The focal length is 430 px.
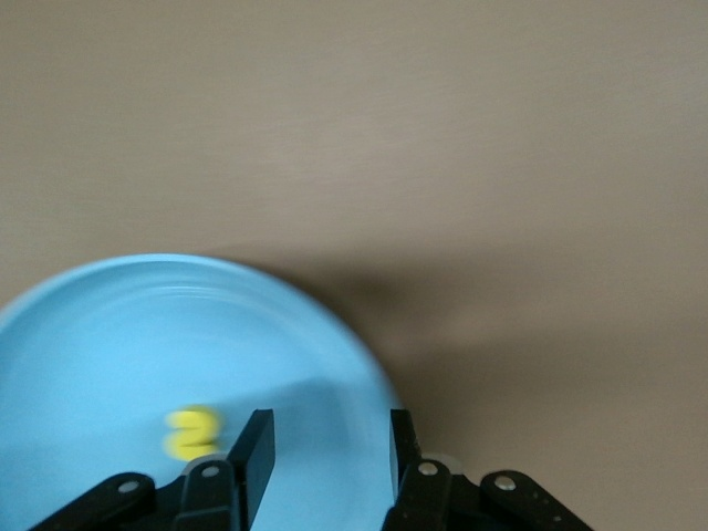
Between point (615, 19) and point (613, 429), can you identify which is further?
point (613, 429)

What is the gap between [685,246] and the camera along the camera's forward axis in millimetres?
201

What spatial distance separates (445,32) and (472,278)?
111 mm

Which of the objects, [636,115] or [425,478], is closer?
[425,478]

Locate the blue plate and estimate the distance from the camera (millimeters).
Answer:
(133, 331), 193 millimeters

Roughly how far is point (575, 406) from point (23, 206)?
0.912 ft

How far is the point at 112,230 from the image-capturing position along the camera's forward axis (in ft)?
0.644

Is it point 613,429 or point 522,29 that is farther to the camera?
point 613,429

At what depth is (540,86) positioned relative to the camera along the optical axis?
19.2 centimetres

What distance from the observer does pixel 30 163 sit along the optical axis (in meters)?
0.192

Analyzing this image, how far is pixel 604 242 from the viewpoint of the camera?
7.90 inches

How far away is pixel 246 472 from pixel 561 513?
0.084 m

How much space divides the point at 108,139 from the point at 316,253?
107mm

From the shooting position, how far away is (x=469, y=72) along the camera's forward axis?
0.627 feet

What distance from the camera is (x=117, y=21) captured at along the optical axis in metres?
0.186

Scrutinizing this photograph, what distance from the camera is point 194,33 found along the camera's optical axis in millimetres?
187

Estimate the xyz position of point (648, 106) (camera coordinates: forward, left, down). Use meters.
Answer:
(0.194, -0.133, -0.075)

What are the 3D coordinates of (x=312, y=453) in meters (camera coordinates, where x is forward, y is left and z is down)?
(0.202, 0.021, 0.086)
